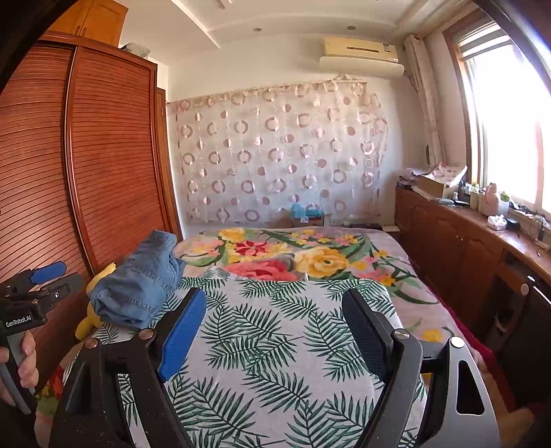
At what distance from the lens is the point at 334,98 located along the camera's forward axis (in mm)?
1740

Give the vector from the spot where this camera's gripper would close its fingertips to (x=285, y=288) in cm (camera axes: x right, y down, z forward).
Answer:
(2.9, 9.1, 39.8)

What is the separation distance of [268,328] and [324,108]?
6.764 ft

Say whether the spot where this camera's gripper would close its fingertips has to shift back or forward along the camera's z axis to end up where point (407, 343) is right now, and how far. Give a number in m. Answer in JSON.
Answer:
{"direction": "back", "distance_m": 0.063}

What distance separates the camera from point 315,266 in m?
1.104

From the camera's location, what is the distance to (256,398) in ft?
0.814

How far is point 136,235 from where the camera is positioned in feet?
3.453

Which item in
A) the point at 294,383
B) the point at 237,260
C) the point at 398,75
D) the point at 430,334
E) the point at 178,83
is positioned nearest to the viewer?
the point at 294,383

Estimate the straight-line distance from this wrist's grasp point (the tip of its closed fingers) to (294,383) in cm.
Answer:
23.8

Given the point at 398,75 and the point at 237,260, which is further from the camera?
the point at 398,75

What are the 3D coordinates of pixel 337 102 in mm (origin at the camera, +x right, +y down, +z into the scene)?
(629, -1313, 1755)

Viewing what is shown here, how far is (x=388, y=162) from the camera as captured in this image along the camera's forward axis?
6.238 ft

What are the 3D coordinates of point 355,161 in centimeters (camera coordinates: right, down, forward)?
(80.8, -74.2, 193.7)

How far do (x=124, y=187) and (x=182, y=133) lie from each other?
1.399 metres

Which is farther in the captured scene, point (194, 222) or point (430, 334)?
point (194, 222)

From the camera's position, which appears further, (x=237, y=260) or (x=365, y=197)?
(x=365, y=197)

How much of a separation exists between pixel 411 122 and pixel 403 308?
6.589ft

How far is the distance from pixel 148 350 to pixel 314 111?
2.210 m

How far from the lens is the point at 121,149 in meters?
0.887

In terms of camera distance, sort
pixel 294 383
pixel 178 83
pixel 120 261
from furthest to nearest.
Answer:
pixel 178 83
pixel 120 261
pixel 294 383

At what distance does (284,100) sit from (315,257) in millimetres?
1585

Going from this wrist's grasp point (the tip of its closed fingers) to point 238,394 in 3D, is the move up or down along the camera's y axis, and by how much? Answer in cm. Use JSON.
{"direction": "down", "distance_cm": 19.7}

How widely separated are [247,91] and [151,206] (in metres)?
1.497

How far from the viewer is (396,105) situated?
5.448ft

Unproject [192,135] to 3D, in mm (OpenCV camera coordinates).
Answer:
(-874, -1086, 2035)

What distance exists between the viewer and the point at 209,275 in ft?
1.971

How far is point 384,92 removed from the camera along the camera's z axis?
163.2cm
